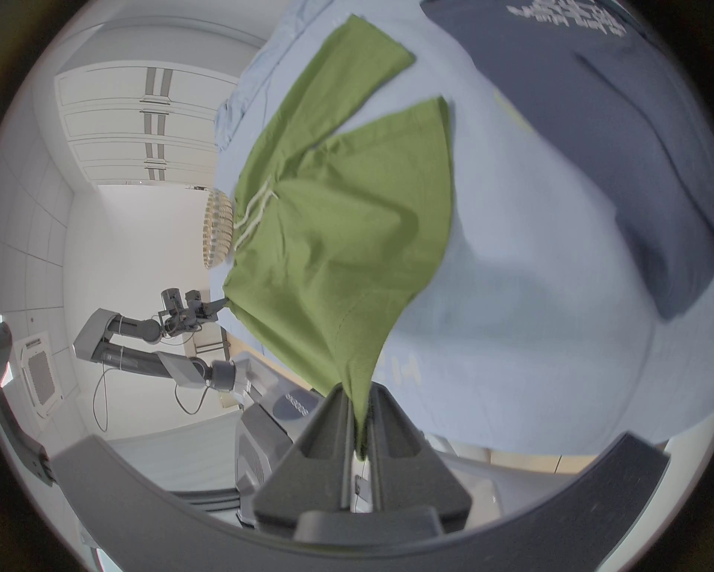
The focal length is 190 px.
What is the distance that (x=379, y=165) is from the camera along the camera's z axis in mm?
151

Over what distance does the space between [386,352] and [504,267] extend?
11.6 cm

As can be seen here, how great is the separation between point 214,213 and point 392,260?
0.574m

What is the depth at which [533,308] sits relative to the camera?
90 mm

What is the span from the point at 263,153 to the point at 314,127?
13.2 cm

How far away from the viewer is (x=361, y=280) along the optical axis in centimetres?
15.0

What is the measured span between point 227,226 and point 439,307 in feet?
2.044

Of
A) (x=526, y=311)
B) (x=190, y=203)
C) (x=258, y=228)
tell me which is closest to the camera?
(x=526, y=311)

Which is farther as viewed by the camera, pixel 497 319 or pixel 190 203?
pixel 190 203

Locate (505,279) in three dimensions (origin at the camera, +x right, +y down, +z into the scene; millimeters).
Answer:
(93, -4, 101)

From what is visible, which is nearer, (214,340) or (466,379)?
(466,379)

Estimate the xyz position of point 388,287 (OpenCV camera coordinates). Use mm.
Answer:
(24, 1, 141)

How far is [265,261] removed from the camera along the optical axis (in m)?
0.297

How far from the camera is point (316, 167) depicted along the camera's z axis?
20.3cm

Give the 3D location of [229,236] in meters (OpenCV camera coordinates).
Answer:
(-0.397, -0.156, 0.528)

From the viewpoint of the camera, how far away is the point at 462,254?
119mm

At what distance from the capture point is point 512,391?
0.315ft

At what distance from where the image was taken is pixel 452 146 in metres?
0.114

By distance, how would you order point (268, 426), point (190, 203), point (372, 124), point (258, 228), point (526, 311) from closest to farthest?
point (526, 311), point (372, 124), point (268, 426), point (258, 228), point (190, 203)

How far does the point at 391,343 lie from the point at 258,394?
1.264ft

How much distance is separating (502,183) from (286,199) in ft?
0.811

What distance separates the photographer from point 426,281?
0.134 m
